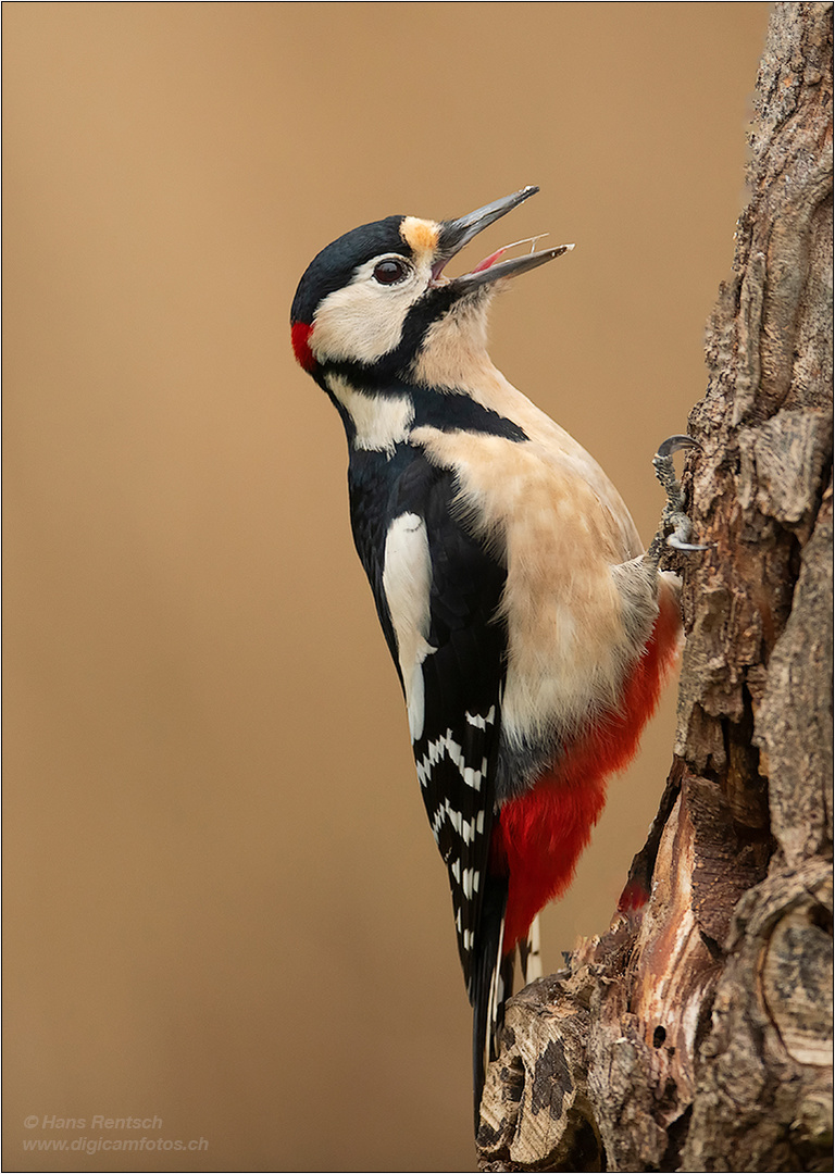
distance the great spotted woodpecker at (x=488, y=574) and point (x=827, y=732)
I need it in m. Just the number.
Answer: 0.095
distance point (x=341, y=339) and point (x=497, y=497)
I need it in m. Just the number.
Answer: 0.056
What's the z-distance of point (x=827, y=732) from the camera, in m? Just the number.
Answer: 0.247
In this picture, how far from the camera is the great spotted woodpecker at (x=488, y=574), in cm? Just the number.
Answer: 32.3
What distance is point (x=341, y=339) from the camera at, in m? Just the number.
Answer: 0.348
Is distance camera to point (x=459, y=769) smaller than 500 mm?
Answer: Yes.
